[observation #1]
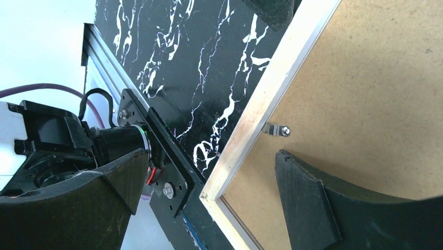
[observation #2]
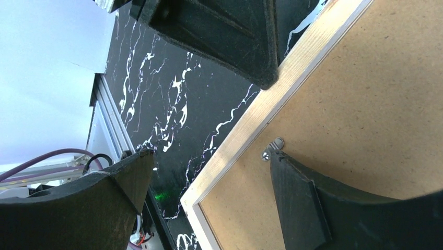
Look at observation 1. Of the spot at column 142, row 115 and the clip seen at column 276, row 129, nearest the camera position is the clip seen at column 276, row 129.
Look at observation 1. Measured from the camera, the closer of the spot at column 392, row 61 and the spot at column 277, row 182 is the spot at column 392, row 61.
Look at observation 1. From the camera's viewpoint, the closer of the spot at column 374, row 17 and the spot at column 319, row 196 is the spot at column 319, row 196.
